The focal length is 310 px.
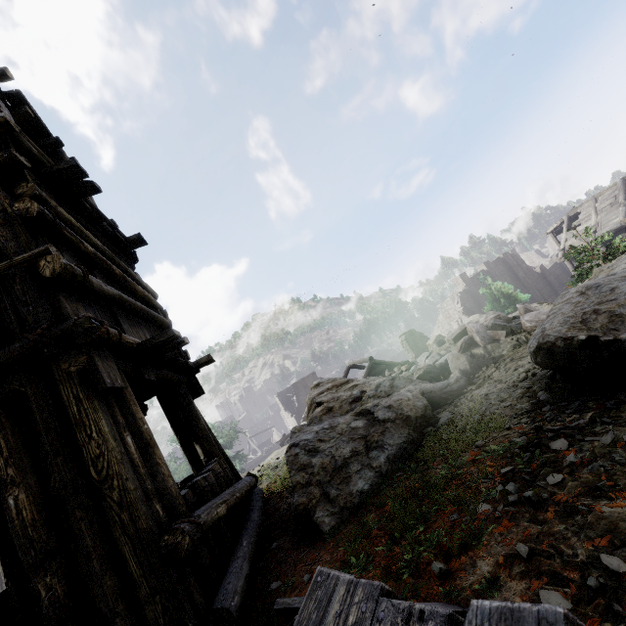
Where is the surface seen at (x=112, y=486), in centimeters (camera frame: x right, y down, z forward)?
(-162, 140, 253)

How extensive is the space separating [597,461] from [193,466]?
5.76 m

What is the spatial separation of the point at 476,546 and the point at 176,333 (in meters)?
3.48

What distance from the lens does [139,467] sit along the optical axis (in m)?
2.84

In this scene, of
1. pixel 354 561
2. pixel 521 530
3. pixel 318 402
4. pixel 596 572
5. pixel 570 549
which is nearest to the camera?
pixel 596 572

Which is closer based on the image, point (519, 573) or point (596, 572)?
point (596, 572)

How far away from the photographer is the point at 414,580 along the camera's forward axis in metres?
2.09

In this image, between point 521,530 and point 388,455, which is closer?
point 521,530

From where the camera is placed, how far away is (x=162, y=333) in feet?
12.1

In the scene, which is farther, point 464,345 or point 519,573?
point 464,345

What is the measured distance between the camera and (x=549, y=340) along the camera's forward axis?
123 inches

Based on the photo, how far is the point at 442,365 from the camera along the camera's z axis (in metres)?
6.68

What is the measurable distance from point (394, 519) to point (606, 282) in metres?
3.48

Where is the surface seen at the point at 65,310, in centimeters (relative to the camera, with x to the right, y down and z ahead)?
(-231, -2, 291)

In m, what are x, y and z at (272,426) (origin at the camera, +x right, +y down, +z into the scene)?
(-7.38, 20.72, 56.91)

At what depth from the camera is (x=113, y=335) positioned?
10.3ft

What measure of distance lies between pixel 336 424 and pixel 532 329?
14.4 feet

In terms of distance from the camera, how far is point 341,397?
19.6 ft

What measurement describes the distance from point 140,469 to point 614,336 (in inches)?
171

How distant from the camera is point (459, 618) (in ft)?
2.71

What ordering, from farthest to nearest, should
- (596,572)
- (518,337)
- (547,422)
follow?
(518,337) → (547,422) → (596,572)

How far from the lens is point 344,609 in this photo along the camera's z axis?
120 centimetres

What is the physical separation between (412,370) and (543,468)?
5.87 m
